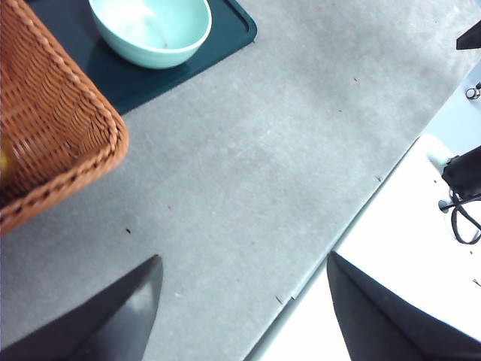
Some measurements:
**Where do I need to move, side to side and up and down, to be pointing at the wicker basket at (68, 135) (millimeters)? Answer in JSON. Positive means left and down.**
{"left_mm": 159, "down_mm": -2}

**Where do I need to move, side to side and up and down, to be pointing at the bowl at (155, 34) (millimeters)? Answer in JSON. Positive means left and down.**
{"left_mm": 106, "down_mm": -92}

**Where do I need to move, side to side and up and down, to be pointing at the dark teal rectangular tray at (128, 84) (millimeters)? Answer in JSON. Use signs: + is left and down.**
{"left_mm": 125, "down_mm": -40}

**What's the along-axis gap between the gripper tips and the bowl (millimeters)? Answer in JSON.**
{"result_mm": 329}

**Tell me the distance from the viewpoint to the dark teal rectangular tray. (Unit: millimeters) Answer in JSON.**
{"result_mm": 360}

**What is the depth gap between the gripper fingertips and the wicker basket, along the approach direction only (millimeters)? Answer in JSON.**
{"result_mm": 193}

